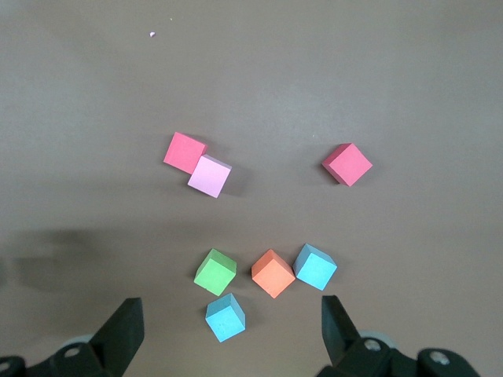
<question>If the gripper fingers can only open to 5 centimetres, is the orange block @ x=271, y=272 narrow enough to fit between them?
A) Yes B) No</question>
<answer>B</answer>
<question>Can you confirm whether the green block @ x=215, y=272 is narrower than 3 centimetres?
A) Yes B) No</question>
<answer>B</answer>
<question>To get the orange block @ x=271, y=272 over to the red block @ x=185, y=151, would it have to go right or left in the image?
A) left B) right</question>
<answer>A</answer>
<question>Which direction, right or left, gets the red block @ x=185, y=151 over to the pink block @ x=346, y=164?
A) right B) left</question>
<answer>A</answer>
<question>Where is the red block @ x=185, y=151 vertically in the frame compared to the green block @ x=215, y=272, up or down?
A) down B) up</question>
<answer>B</answer>
<question>To get to the pink block @ x=346, y=164, what vertical direction in the photo does the orange block @ x=271, y=272 need to move in?
A) up B) down</question>
<answer>A</answer>
<question>Is the pink block @ x=346, y=164 to the right of the green block @ x=215, y=272 or to the left of it, in the image?
A) right B) left</question>
<answer>A</answer>
